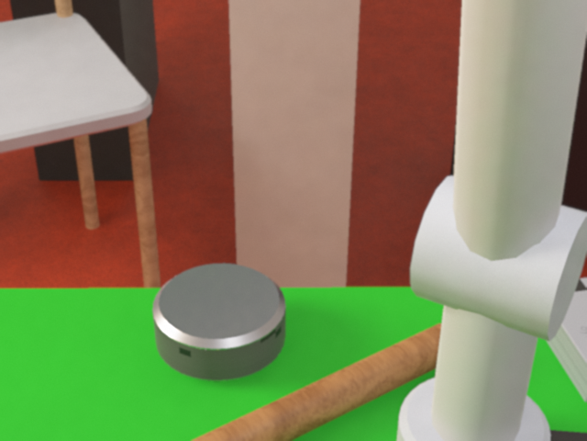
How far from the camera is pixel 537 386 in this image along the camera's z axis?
60.5 cm

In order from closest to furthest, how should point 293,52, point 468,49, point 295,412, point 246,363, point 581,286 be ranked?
point 468,49
point 295,412
point 246,363
point 581,286
point 293,52

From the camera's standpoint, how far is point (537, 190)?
410mm

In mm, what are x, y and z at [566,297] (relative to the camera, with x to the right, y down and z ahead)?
(131, 37, 462)

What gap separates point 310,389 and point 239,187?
3.502 feet

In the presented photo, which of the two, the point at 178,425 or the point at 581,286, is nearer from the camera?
the point at 178,425

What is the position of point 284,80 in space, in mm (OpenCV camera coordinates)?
(-14, -218, 1507)

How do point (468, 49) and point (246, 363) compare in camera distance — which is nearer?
point (468, 49)

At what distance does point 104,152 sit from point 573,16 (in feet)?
5.968

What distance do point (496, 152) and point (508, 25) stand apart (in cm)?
6.1

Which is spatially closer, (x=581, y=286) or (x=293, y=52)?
(x=581, y=286)

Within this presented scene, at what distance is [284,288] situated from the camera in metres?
0.684

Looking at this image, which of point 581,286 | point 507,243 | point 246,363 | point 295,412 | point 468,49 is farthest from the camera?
point 581,286

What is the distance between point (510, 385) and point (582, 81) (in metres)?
1.401

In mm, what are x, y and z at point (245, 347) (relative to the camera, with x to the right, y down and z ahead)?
(-29, 78, 590)

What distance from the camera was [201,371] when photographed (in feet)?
1.957

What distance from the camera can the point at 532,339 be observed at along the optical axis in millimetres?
477

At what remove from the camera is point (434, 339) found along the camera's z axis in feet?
1.977

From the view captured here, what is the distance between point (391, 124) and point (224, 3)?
90.8cm

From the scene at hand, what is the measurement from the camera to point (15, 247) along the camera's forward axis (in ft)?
6.342

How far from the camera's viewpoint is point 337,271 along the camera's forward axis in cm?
171.8

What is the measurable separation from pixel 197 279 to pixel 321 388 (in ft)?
0.396

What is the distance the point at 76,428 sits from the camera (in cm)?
57.2
